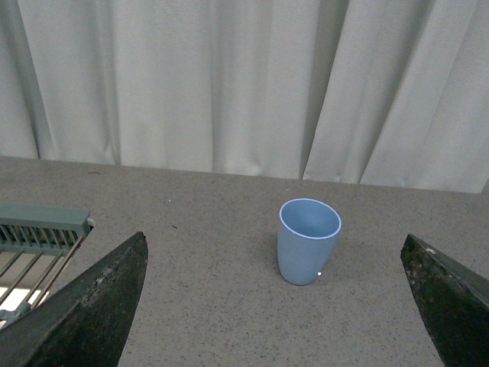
Question: Using the blue cup as the anchor, say whether the slatted grey-green rack located at (40, 231) is right or left of it in the image.
Answer: left

Question: At a 1 inch opening, is the blue cup narrow enough for the gripper fingers? True or false?
Answer: false

